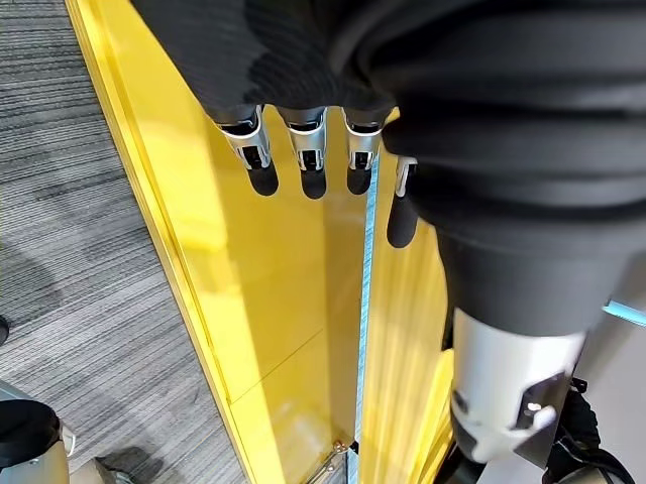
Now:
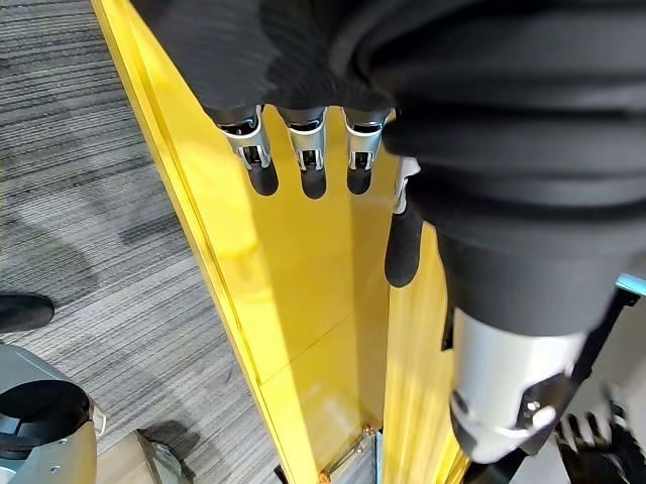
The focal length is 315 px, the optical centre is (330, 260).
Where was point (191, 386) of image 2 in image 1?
[154, 409]
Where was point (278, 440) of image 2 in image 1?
[247, 461]
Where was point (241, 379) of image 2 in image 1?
[209, 400]
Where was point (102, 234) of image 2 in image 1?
[64, 250]
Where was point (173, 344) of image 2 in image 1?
[136, 364]
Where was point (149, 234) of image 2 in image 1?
[115, 250]
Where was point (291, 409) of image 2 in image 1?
[261, 429]
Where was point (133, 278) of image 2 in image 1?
[96, 296]
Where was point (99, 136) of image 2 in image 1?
[67, 150]
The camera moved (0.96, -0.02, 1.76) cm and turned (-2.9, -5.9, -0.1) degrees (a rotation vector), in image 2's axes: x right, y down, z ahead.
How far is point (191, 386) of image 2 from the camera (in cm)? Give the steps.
Same point in image 1: (154, 409)
Lens distortion: small
With the camera's turn undone = (154, 409) rotated by (2.9, 5.9, 0.1) degrees = (197, 383)
Parallax in x = 197 − 191 = 6 px, too small to triangulate
Depth by eye ≈ 76.2 cm
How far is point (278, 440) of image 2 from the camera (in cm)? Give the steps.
Same point in image 1: (247, 461)
Lens distortion: small
With the camera's turn undone = (247, 461) rotated by (2.9, 5.9, 0.1) degrees = (282, 435)
Parallax in y = 435 − 440 = -5 px, too small to triangulate
Depth by eye ≈ 75.7 cm
